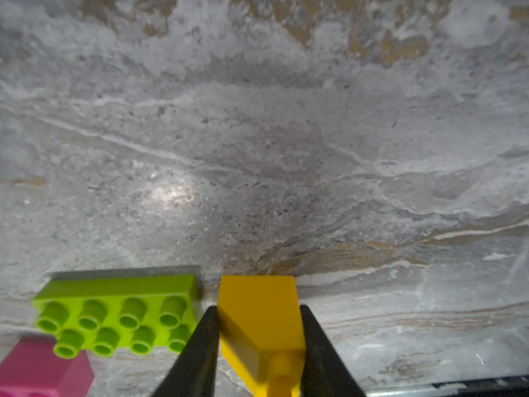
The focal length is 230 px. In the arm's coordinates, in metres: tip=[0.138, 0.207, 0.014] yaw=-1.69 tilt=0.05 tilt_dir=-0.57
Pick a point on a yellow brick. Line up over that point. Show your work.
Yellow brick: at (258, 297)
Going straight down, the gripper lands at: (261, 319)
Error right in the picture ~ -0.001 m
Error up in the picture ~ 0.013 m
Picture right, in the arm's axes = (cos(yaw), sin(yaw)) = (cos(-1.69), sin(-1.69)) = (-0.119, -0.993)
Picture up, in the arm's axes = (-sin(yaw), cos(yaw)) = (0.993, -0.119)
Move = error right * picture right + error up * picture up = -0.001 * (-0.119, -0.993) + 0.013 * (0.993, -0.119) = (0.013, -0.001) m
Target = tip + move = (0.138, 0.207) + (0.013, -0.001) = (0.151, 0.206) m
Distance to move = sqrt(0.013**2 + (-0.001)**2) = 0.013 m
Lined up before moving (within 0.02 m)? 0.013 < 0.02, so yes
